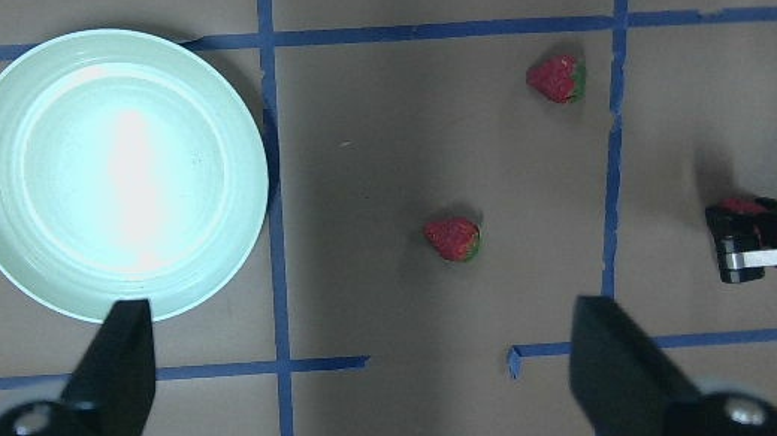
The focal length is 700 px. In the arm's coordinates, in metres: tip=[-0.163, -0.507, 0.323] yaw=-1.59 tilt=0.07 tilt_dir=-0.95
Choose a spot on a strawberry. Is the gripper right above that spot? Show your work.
Strawberry: at (456, 236)
Where the gripper would land: (313, 126)
Offset right in the image ≈ 0.093 m
Offset up in the image ≈ -0.074 m
Image right, in the arm's axes = (cos(yaw), sin(yaw)) = (cos(-1.59), sin(-1.59)) = (-0.019, -1.000)
Image up, in the arm's axes = (-sin(yaw), cos(yaw)) = (1.000, -0.019)
Move = offset right * image right + offset up * image up = 0.093 * (-0.019, -1.000) + (-0.074) * (1.000, -0.019) = (-0.076, -0.092) m
Goal = tip + move = (-0.163, -0.507) + (-0.076, -0.092) = (-0.239, -0.599) m
Distance to move = sqrt((-0.076)^2 + (-0.092)^2) = 0.119 m
Lined up (within 0.02 m)? 0.119 >= 0.02, so no
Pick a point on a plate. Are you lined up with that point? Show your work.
Plate: at (117, 176)
Where the gripper would land: (313, 126)
Offset right in the image ≈ -0.133 m
Offset up in the image ≈ -0.030 m
Image right, in the arm's axes = (cos(yaw), sin(yaw)) = (cos(-1.59), sin(-1.59)) = (-0.019, -1.000)
Image up, in the arm's axes = (-sin(yaw), cos(yaw)) = (1.000, -0.019)
Move = offset right * image right + offset up * image up = -0.133 * (-0.019, -1.000) + (-0.030) * (1.000, -0.019) = (-0.027, 0.134) m
Goal = tip + move = (-0.163, -0.507) + (-0.027, 0.134) = (-0.190, -0.373) m
Distance to move = sqrt((-0.027)^2 + 0.134^2) = 0.137 m
Lined up (within 0.02 m)? 0.137 >= 0.02, so no
